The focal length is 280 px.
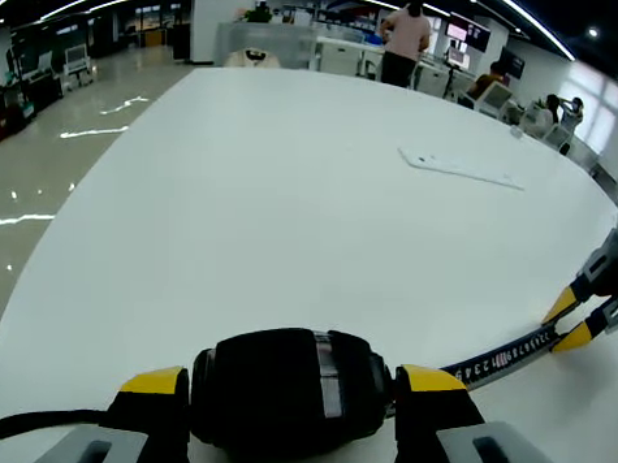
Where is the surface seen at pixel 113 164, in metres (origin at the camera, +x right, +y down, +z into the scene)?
(-0.254, -0.089, 0.288)

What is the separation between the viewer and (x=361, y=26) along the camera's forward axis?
430.0cm

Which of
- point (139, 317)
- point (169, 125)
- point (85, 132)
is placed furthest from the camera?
point (85, 132)

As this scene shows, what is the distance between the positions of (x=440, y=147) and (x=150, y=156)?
19.58 inches

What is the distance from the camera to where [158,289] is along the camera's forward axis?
0.184 m

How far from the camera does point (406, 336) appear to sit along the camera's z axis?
0.190 metres

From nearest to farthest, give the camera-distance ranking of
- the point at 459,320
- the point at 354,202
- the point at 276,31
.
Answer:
the point at 459,320 → the point at 354,202 → the point at 276,31

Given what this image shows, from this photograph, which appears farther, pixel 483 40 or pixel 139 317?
pixel 483 40

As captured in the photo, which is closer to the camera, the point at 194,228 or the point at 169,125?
the point at 194,228

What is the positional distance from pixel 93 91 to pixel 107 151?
4142mm

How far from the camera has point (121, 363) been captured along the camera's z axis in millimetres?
138

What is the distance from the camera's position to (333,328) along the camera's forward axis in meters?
0.188

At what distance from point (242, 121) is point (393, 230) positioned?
0.296 meters

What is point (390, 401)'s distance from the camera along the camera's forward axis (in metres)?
0.090

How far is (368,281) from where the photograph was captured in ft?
0.730

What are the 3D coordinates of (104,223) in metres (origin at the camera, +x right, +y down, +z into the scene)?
(-0.202, -0.009, 0.219)

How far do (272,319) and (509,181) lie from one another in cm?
54.0

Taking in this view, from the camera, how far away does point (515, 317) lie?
0.695ft

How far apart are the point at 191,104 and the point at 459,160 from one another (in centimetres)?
51.8

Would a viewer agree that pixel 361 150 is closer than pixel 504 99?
Yes

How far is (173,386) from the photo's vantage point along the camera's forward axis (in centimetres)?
7.6

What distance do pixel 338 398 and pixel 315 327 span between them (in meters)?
0.110

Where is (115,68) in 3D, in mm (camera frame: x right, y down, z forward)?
(-3332, -2851, 3266)
